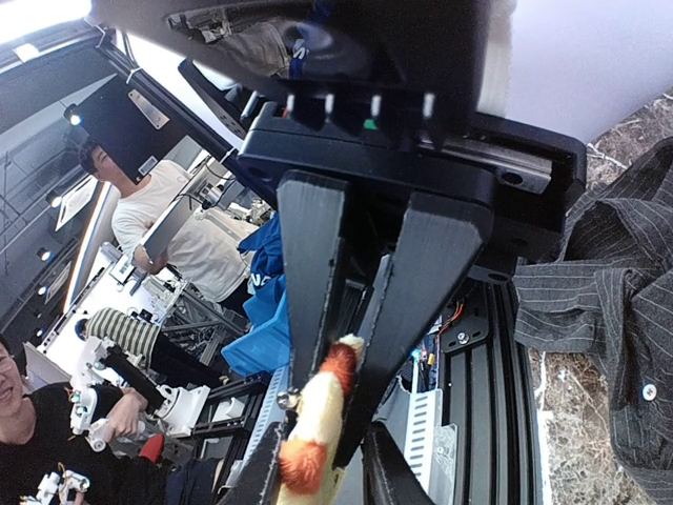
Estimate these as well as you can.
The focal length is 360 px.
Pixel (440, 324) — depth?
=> 460 mm.
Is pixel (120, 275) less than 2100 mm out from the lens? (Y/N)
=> N.
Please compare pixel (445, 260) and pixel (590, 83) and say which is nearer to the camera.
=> Pixel (445, 260).
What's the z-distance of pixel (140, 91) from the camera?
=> 581 mm.
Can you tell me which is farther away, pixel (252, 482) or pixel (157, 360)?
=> Pixel (157, 360).
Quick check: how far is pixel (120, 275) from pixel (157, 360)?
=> 1119 mm.
